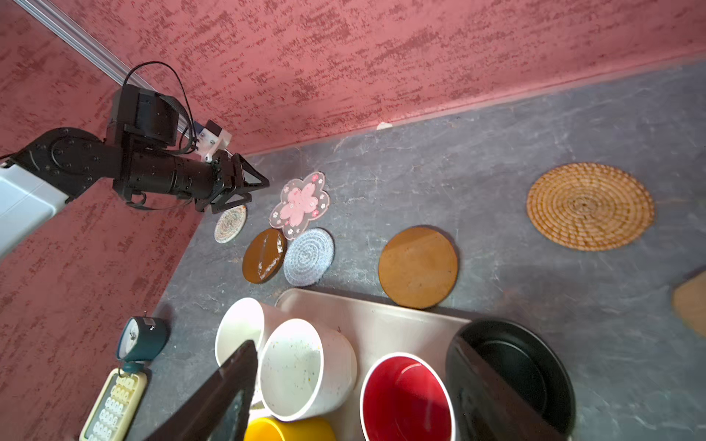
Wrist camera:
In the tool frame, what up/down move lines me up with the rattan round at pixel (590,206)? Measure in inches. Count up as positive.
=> -1.2
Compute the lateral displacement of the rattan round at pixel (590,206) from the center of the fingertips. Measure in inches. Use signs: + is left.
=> -10.8
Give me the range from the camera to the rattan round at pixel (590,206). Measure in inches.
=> 11.1
